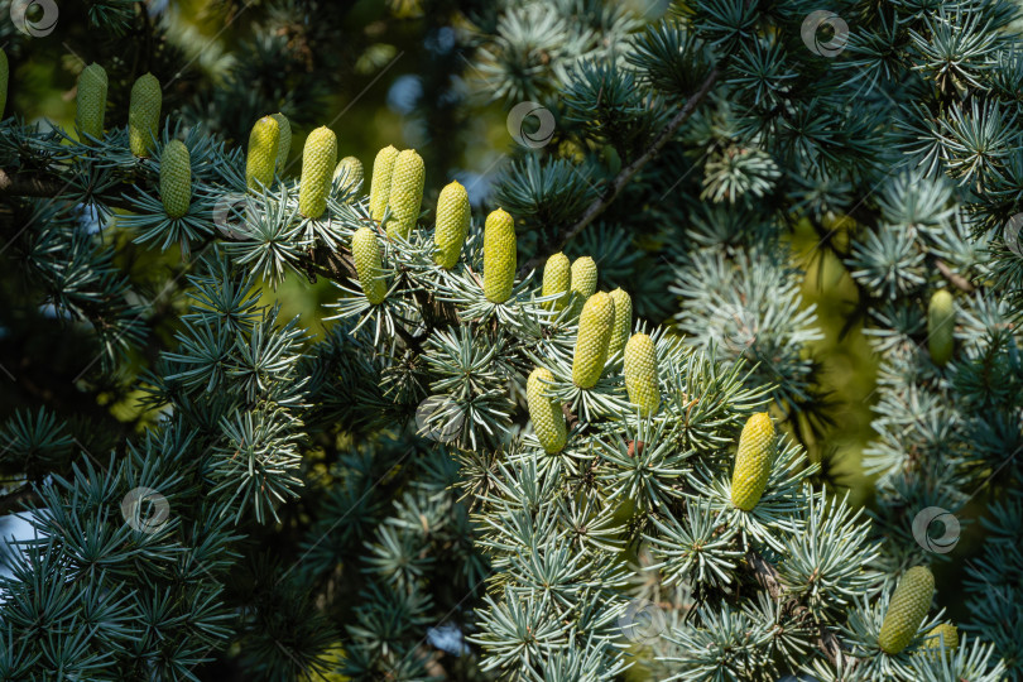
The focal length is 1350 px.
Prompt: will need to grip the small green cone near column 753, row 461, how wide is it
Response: ~1.4cm

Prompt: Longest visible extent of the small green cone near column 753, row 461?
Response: ~4.1cm

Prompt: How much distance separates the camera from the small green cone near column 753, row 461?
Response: ~55.1cm

